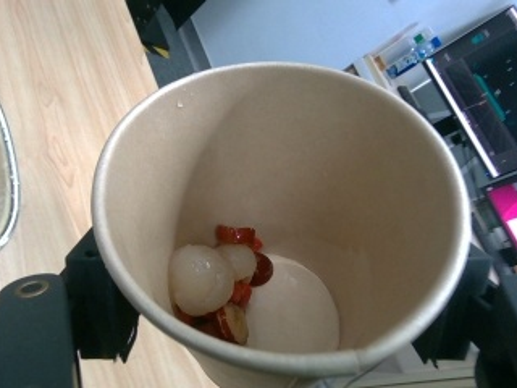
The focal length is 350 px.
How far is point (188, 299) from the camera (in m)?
0.10
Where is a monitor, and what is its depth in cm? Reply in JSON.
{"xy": [503, 84], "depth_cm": 142.0}
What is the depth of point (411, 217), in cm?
8.3
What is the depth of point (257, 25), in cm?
159.2
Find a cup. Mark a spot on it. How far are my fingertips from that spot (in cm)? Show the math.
Where the fingertips would meet: pixel (257, 214), depth ~ 11.2 cm
Cup: pixel (280, 149), depth ~ 11.9 cm
Forward = object depth - fingertip depth = 11.9 - 11.2 = 0.7 cm
Right of the fingertips ~ 0.8 cm
Down from the fingertips ~ -2.2 cm
Distance = sqrt(forward**2 + right**2 + down**2) = sqrt(0.7**2 + 0.8**2 + (-2.2)**2) = 2.4 cm
